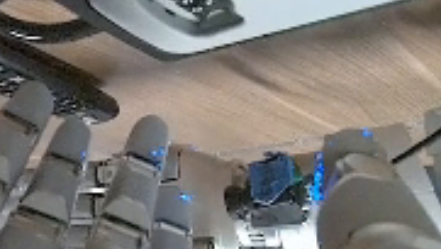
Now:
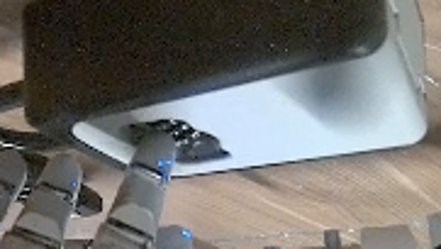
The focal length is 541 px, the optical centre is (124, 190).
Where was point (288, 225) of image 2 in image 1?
[303, 129]
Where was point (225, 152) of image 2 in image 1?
[240, 18]
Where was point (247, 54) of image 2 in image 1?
out of view
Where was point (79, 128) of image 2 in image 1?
out of view
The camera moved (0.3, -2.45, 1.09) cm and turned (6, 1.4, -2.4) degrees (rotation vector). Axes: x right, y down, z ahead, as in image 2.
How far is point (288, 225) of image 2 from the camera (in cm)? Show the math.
In image 1: (303, 129)
Lens distortion: small, but non-square pixels can throw off triangulation
Depth by eye: about 55.0 cm
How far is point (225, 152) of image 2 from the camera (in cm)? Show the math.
In image 1: (240, 18)
Lens distortion: small, but non-square pixels can throw off triangulation
Depth by eye: about 20.8 cm
